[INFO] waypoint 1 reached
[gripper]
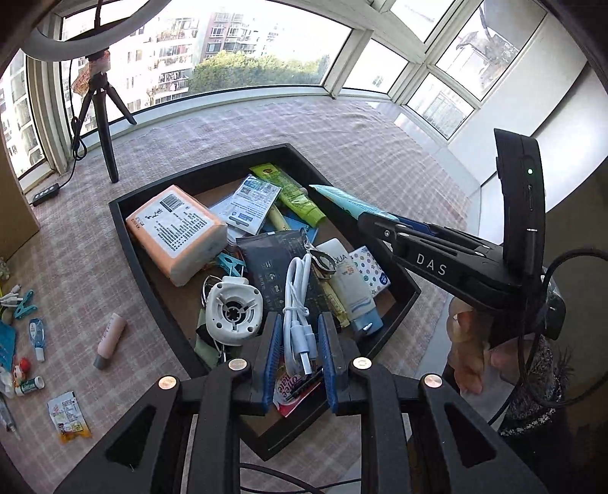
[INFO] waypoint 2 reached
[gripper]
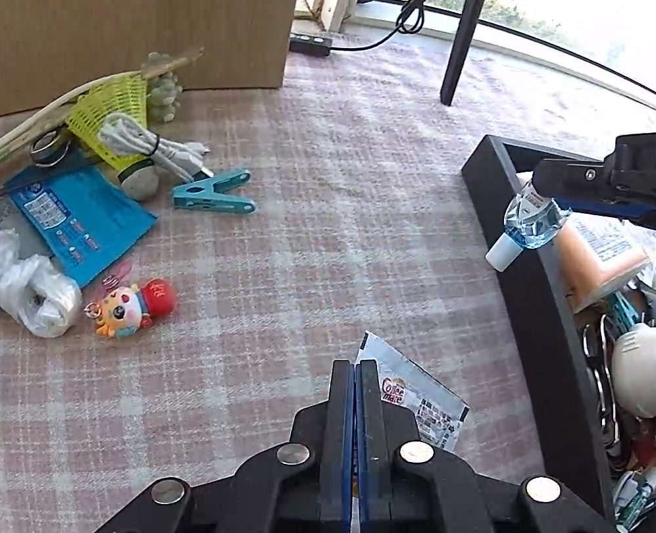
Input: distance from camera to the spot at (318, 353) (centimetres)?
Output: About 23.0 centimetres.
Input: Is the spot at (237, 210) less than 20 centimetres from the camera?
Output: No.
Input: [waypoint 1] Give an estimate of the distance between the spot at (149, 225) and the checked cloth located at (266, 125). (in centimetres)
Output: About 38.8 centimetres.
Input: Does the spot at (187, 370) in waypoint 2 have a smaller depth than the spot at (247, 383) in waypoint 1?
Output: No.
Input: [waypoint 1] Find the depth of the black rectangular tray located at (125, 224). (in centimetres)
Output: About 22.7 centimetres.
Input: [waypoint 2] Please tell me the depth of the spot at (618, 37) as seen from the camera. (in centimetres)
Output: About 49.7 centimetres.
